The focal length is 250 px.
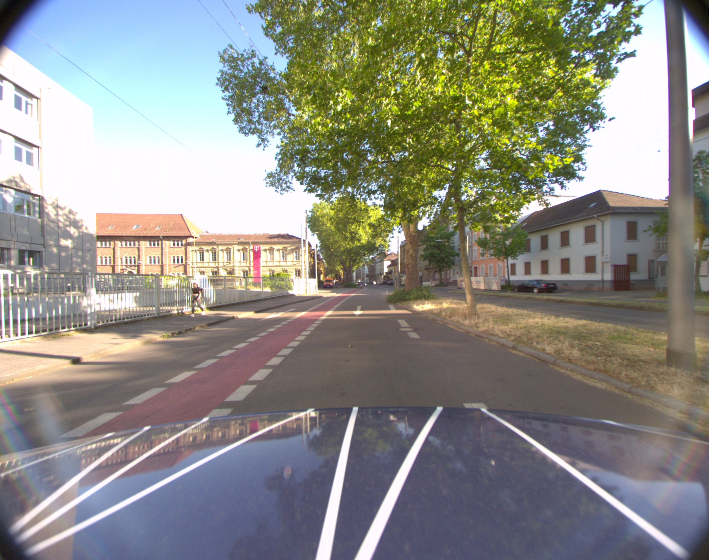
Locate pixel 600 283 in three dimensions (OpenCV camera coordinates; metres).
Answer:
(25.19, 0.11, 25.60)

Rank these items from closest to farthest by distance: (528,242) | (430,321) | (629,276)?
1. (430,321)
2. (629,276)
3. (528,242)

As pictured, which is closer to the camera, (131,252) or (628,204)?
(628,204)

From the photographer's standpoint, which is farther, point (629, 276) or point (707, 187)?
point (629, 276)

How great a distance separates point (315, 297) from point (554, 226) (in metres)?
30.4

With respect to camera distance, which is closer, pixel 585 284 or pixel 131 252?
pixel 585 284

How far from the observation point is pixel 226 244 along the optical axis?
172 ft

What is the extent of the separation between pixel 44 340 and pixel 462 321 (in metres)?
12.6

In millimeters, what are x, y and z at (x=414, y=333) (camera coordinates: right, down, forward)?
(1790, 1550, 7598)

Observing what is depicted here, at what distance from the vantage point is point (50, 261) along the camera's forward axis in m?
24.2

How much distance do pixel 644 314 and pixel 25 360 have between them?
20.9 meters

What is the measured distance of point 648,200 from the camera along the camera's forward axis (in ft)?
90.1

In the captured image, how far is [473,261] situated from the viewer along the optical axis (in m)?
48.6

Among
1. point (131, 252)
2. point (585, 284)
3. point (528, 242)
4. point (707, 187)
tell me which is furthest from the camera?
point (131, 252)

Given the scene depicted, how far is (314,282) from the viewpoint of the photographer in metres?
33.8

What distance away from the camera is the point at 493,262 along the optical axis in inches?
1679

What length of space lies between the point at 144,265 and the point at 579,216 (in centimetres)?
7203

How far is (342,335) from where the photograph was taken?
25.3 feet

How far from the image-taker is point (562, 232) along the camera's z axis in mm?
29805

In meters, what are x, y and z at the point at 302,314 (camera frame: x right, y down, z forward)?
(-2.89, 1.71, 13.43)

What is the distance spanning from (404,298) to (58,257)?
112 ft

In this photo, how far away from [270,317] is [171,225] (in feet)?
183

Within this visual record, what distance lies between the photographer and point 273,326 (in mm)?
9791
